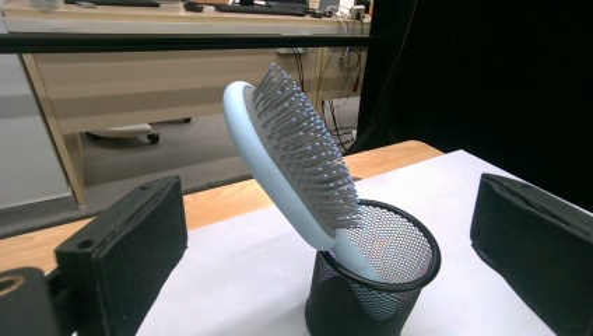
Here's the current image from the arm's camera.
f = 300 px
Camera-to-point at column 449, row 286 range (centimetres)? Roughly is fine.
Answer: 31 cm.
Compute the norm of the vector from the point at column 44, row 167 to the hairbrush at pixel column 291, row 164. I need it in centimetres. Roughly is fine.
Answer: 136 cm.
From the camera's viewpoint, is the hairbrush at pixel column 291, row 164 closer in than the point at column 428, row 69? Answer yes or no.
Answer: Yes.
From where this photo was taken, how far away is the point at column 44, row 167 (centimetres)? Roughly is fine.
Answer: 113 cm.
